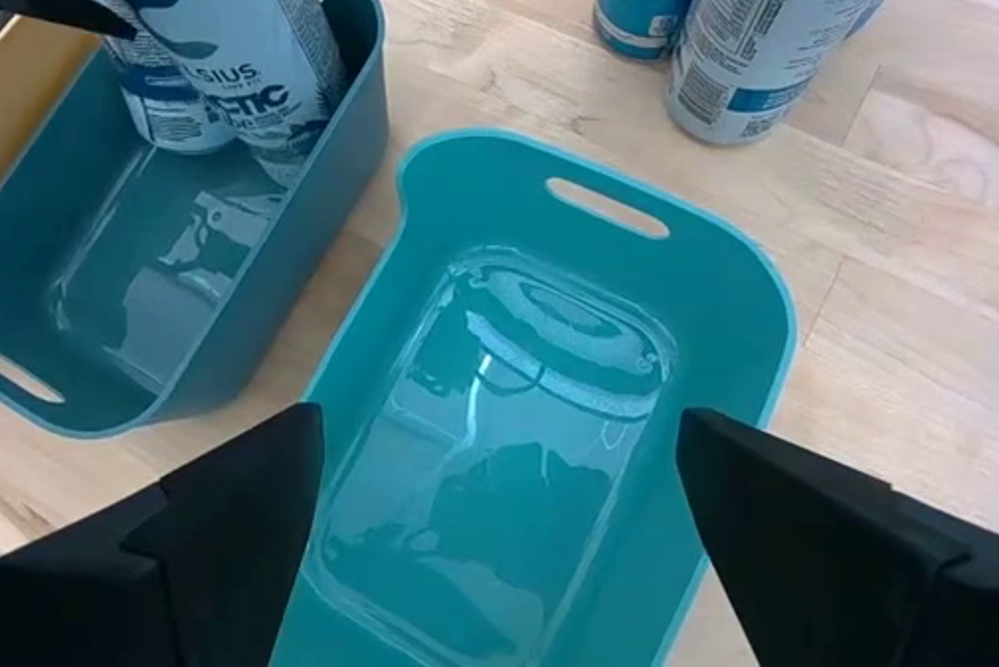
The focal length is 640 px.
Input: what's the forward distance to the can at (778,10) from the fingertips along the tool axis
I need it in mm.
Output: About 138mm along the axis.
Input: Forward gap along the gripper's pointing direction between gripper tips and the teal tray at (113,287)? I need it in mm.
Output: Something like 203mm.
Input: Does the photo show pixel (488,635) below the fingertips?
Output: Yes.
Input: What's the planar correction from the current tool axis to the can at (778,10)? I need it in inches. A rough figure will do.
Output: It's 4in to the right and 3in up.
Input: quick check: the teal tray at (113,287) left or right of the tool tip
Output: Left, no doubt.
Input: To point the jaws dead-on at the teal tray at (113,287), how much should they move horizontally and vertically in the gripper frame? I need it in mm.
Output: Go 174mm to the left and 42mm down.
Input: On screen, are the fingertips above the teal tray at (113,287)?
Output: No.
